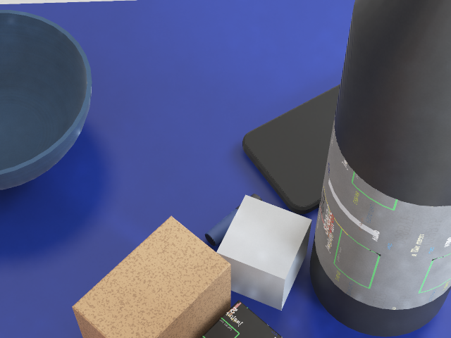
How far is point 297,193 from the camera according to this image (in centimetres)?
58.2

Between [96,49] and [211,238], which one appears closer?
[211,238]

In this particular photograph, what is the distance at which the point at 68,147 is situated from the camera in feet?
1.849

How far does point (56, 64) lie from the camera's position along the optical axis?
0.617m

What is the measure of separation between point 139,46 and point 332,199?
26.1cm

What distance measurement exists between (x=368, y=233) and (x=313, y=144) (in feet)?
0.549

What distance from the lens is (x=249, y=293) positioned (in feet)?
1.790

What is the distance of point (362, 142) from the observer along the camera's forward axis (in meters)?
0.395

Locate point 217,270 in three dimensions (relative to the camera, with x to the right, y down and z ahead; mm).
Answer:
(-4, 55, 484)

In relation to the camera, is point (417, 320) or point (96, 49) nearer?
point (417, 320)

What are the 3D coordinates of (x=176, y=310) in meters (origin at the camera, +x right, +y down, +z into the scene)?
(-0.026, 0.076, 0.471)

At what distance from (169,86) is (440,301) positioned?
9.83 inches

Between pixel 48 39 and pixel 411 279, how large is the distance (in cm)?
30.1

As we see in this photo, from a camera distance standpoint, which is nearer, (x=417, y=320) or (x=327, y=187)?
(x=327, y=187)

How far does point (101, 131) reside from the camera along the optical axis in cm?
62.0

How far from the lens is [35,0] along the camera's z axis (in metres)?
1.525

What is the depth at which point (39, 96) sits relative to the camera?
628 mm
